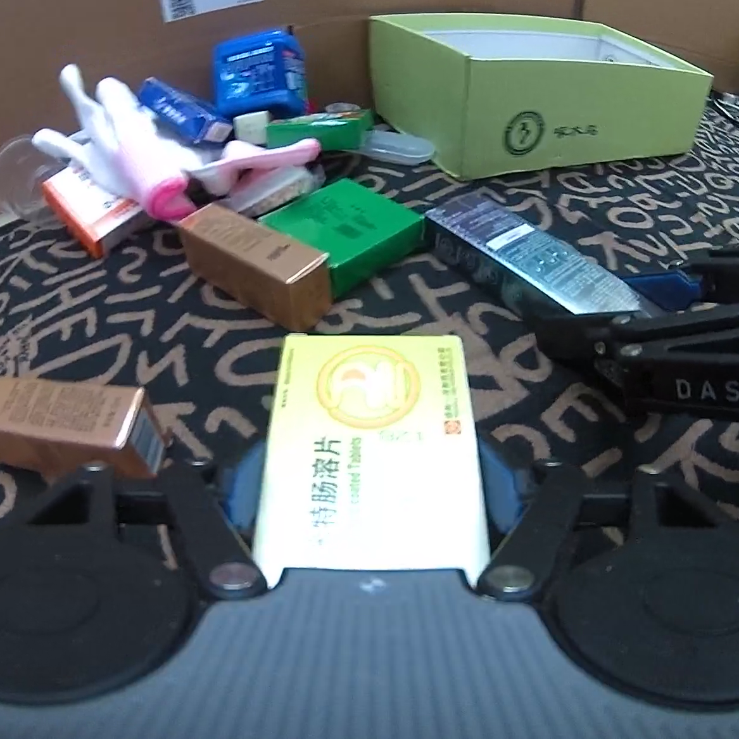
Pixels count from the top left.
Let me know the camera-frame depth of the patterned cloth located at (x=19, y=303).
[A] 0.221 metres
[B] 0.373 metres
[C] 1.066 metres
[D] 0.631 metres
[A]
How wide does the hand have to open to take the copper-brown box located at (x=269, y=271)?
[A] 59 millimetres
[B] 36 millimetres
[B]
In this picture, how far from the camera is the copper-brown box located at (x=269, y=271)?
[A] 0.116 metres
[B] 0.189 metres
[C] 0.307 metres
[B]
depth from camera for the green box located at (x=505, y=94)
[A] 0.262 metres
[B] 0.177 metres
[A]
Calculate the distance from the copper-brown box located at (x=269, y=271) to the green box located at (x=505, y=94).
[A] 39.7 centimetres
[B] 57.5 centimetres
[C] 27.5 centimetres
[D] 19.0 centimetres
[D]
